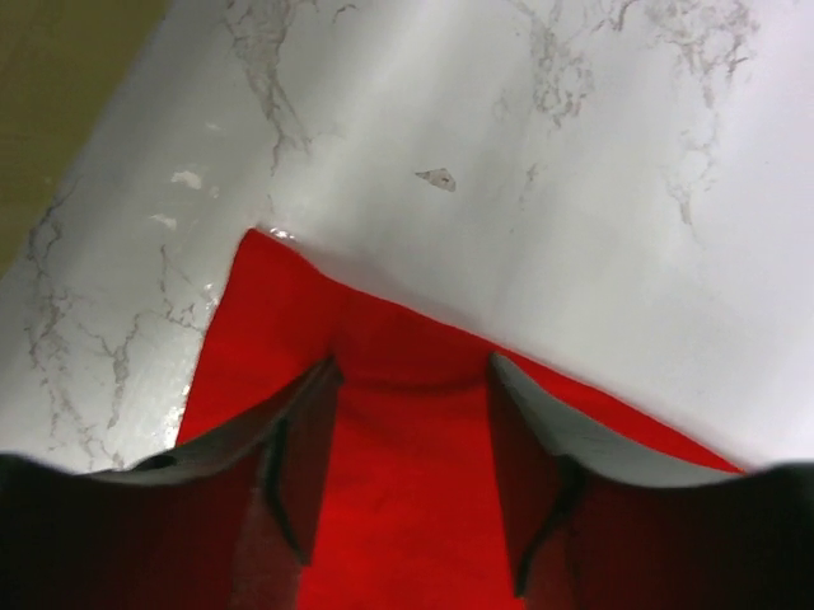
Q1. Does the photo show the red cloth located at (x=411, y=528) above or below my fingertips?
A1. below

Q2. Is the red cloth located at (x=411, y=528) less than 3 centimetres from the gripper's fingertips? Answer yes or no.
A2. no

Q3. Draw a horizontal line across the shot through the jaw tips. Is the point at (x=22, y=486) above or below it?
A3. below

